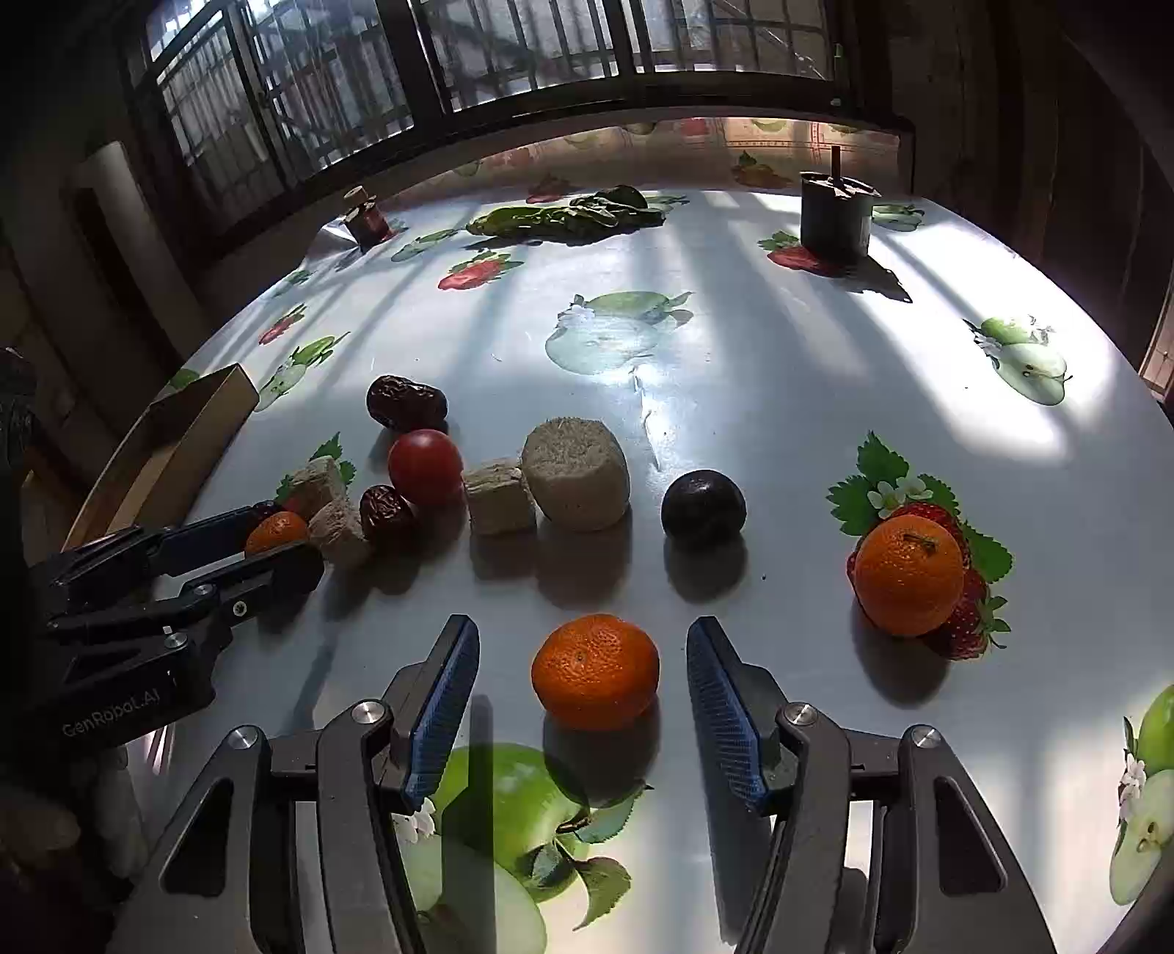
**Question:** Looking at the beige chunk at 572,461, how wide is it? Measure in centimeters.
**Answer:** 3.0 cm

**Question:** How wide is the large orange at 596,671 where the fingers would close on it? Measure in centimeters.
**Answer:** 3.1 cm

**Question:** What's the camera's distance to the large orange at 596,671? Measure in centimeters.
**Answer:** 10.0 cm

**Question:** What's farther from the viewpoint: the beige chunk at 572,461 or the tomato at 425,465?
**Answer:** The tomato

